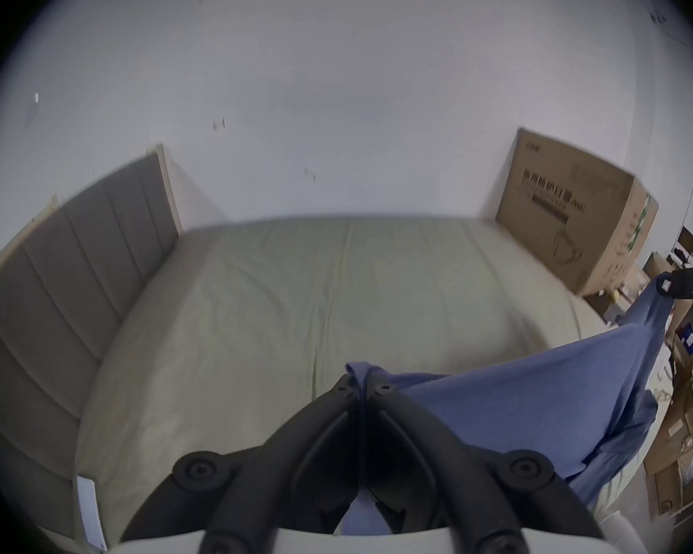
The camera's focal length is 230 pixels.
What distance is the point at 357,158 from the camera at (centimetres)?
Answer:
About 80.6 centimetres
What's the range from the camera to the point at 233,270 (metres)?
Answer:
About 0.632 metres
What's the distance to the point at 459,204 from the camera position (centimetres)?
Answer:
About 96.7 centimetres
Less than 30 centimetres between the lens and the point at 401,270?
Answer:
No
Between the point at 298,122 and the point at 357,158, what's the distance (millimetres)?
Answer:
About 259 millimetres
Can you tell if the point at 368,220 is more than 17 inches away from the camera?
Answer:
Yes
